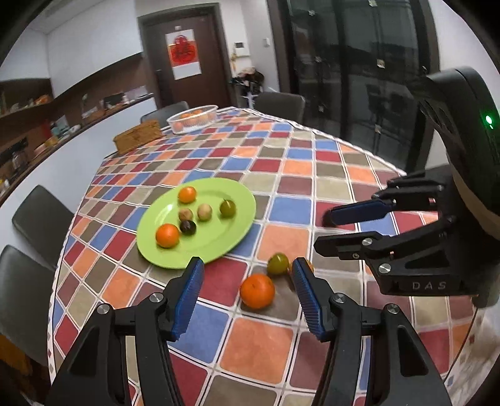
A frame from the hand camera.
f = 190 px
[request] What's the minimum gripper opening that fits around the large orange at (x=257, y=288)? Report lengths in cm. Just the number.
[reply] 3.8
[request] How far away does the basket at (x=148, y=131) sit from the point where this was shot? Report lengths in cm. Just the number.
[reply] 80.6
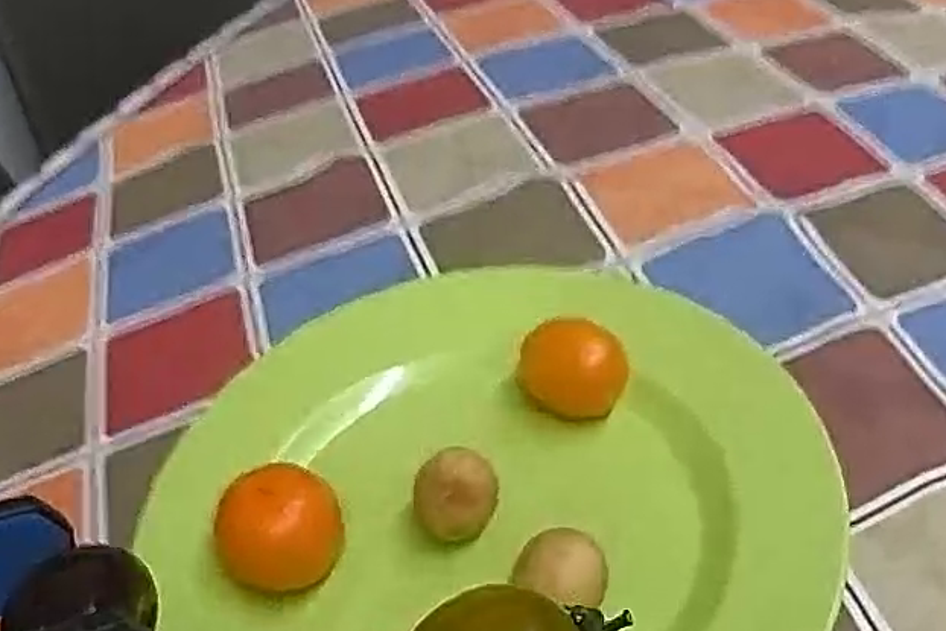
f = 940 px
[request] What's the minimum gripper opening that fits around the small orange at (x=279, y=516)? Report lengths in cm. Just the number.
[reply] 3.9
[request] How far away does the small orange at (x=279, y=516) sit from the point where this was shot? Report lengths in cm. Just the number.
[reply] 26.7
